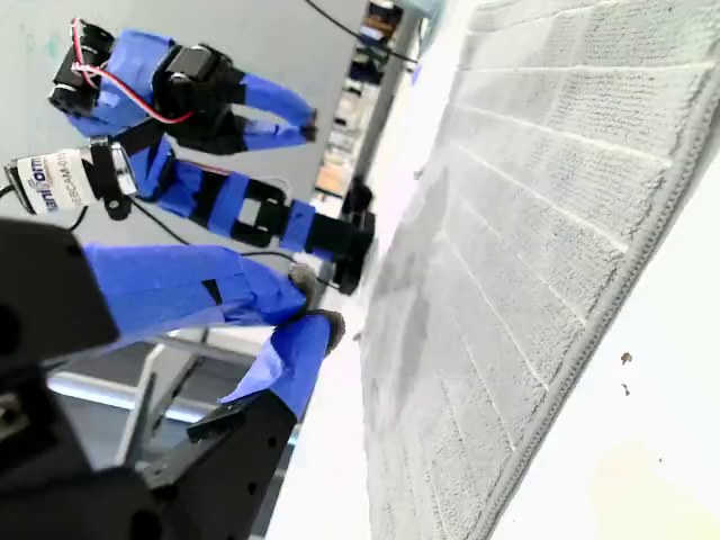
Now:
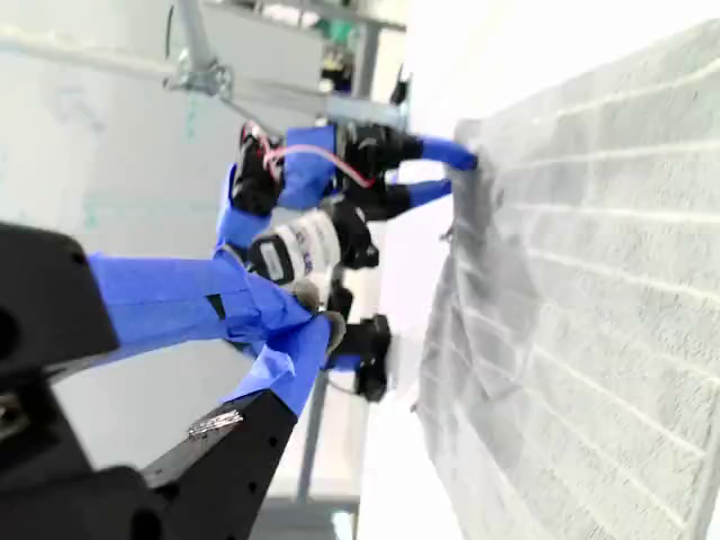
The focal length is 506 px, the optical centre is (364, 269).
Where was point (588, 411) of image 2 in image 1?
[496, 344]
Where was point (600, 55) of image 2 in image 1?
out of view
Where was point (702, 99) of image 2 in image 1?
[698, 19]
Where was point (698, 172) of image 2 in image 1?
[666, 106]
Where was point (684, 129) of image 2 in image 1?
[671, 54]
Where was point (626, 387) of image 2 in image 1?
[530, 327]
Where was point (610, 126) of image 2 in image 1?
[610, 41]
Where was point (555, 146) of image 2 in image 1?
[559, 59]
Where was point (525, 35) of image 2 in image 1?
out of view
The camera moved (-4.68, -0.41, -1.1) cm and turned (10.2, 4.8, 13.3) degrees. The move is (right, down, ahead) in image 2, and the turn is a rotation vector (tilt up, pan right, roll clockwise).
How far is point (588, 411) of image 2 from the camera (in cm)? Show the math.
In image 1: (496, 344)
Lens distortion: small
With the camera's turn undone = (496, 344) rotated by (-10.2, -4.8, -13.3) degrees = (480, 408)
Disparity in x = 480 - 588 = -108 px
Pixels from centre = 480 - 364 = 116 px
Depth = (focal length * move right - pixels from centre * move ahead) / disparity = (506 * (-4.68) - 116 * (-1.1)) / (-108) = (-2368.08 - (-127.6)) / (-108) = -2240.48 / (-108) = 20.7 cm
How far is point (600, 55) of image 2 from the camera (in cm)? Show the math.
In image 1: out of view, so can't triangulate
Depth: about 21.7 cm
